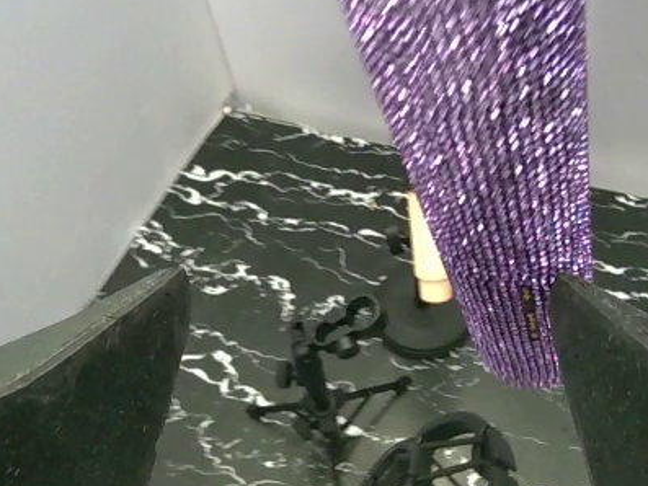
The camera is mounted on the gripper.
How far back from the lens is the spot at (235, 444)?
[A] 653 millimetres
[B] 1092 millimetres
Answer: [A] 653 millimetres
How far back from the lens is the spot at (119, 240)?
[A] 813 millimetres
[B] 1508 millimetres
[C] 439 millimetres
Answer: [A] 813 millimetres
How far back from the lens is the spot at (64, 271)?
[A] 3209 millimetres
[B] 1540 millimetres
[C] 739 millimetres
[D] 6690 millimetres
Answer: [C] 739 millimetres
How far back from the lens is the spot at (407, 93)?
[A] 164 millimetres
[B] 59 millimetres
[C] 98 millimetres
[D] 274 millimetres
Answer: [C] 98 millimetres
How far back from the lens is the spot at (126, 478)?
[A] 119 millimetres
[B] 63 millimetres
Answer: [A] 119 millimetres
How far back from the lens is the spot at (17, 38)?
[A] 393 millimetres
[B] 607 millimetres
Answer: [B] 607 millimetres
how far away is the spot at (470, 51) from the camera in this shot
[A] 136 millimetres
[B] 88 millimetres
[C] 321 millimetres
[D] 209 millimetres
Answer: [B] 88 millimetres
